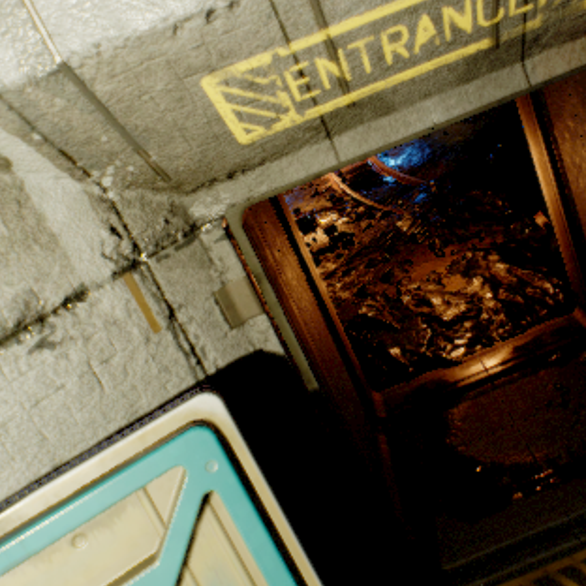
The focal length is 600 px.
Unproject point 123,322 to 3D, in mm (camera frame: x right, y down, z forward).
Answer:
(-625, 90, 2434)

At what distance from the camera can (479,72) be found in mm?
2249

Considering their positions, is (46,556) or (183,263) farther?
(183,263)

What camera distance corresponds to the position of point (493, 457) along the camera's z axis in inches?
159

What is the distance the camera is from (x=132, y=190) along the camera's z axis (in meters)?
2.39

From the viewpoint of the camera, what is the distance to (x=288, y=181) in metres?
2.47

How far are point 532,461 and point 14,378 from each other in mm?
3044

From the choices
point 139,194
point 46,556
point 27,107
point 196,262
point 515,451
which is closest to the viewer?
point 27,107

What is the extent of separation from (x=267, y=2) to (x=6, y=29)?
741 mm

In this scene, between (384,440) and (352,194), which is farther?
(352,194)

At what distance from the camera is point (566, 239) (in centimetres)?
434

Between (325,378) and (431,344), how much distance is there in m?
2.27

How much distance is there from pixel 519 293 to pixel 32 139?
4.52m

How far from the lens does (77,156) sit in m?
2.15

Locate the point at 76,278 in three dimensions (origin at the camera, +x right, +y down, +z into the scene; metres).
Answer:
(-0.77, -0.07, 2.32)

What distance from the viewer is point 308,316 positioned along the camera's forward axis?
3828 mm

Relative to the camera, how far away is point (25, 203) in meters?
2.20

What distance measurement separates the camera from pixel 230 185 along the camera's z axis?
248 cm

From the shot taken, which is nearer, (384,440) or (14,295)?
(14,295)

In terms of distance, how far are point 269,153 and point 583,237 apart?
279 cm

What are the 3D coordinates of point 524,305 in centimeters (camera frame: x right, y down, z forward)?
(211, 10, 526)

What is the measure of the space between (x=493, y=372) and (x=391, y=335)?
48.0 inches

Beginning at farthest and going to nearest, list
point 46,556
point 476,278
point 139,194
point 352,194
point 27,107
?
1. point 352,194
2. point 476,278
3. point 139,194
4. point 46,556
5. point 27,107
